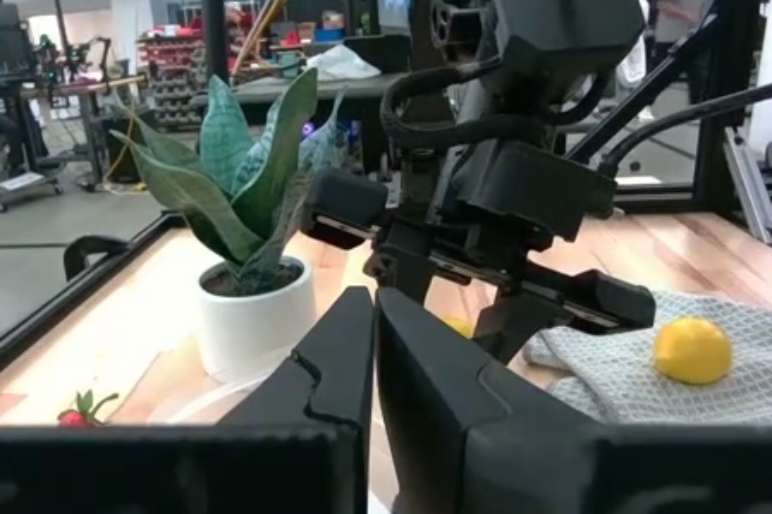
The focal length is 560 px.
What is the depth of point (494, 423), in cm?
5.7
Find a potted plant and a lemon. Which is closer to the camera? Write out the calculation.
Potted plant: at (234, 188), depth ≈ 40.4 cm
Lemon: at (692, 348), depth ≈ 35.3 cm
Compare the depths: 35.3 < 40.4
Closer: lemon
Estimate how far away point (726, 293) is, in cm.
48.7
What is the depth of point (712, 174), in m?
0.671
